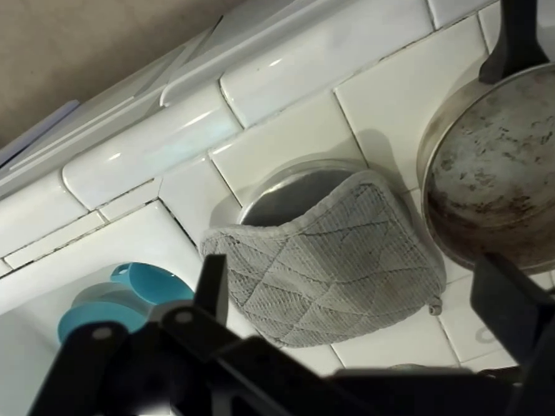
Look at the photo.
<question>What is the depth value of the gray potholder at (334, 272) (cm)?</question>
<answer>roughly 34.0 cm</answer>
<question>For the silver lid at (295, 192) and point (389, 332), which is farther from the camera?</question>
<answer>point (389, 332)</answer>
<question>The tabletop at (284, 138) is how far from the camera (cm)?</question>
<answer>roughly 36.2 cm</answer>
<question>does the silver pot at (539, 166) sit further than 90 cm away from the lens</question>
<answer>no</answer>
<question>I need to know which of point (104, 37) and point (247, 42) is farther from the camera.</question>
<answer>point (104, 37)</answer>
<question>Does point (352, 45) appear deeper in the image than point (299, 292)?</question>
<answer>no</answer>
